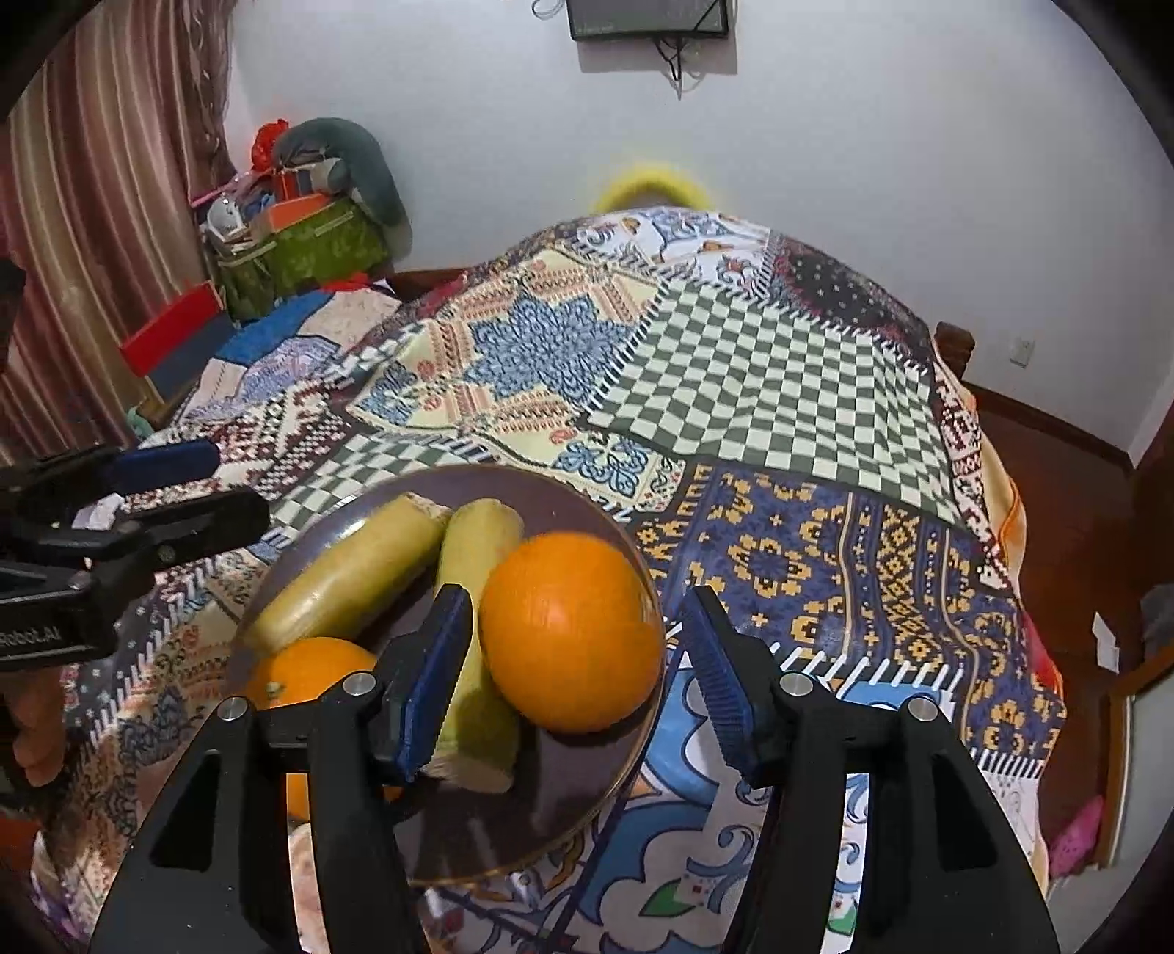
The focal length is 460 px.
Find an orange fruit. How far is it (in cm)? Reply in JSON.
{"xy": [572, 647], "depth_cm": 11.5}
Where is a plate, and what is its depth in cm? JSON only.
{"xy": [458, 836], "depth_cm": 11.5}
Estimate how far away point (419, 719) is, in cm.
7.1
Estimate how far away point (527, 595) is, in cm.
12.3
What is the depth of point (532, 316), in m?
0.365
